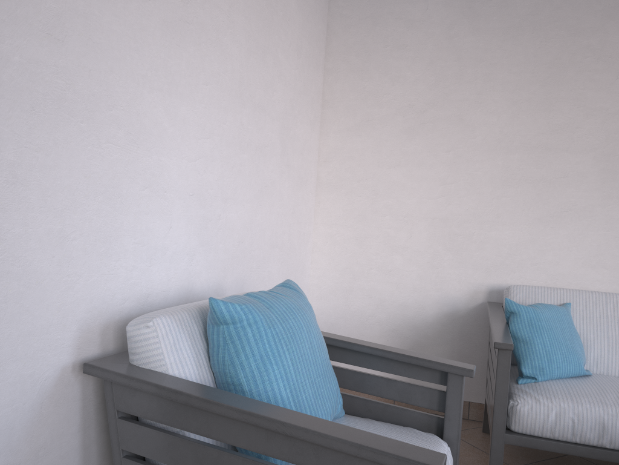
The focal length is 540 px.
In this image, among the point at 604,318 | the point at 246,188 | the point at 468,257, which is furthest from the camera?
the point at 468,257

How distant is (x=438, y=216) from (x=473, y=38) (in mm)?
968

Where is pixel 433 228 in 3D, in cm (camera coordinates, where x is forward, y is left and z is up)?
(293, -68, 2)

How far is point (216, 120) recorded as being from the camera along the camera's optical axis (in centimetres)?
186

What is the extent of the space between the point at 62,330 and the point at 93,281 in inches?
5.5

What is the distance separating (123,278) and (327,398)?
637mm

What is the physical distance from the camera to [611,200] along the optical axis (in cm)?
269

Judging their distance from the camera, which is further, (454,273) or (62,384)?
(454,273)

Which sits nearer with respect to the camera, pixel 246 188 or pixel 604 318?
pixel 246 188

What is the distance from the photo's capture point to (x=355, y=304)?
10.0ft

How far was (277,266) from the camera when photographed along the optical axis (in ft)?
8.43

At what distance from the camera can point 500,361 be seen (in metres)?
2.07

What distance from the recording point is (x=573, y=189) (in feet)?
8.98

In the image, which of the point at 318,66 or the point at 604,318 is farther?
the point at 318,66

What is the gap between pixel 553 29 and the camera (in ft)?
9.06

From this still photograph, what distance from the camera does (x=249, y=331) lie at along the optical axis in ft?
4.29

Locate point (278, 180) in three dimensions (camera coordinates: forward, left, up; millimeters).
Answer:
(2509, 143, 245)

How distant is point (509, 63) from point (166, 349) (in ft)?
7.86

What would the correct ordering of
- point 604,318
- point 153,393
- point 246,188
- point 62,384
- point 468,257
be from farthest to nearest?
point 468,257 > point 604,318 > point 246,188 > point 62,384 > point 153,393

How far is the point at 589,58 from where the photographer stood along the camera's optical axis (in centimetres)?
271

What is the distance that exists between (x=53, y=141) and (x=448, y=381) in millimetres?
1273

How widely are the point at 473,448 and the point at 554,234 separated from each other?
1146mm

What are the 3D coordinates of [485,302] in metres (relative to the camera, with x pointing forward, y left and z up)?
(2.86, -0.94, -0.37)
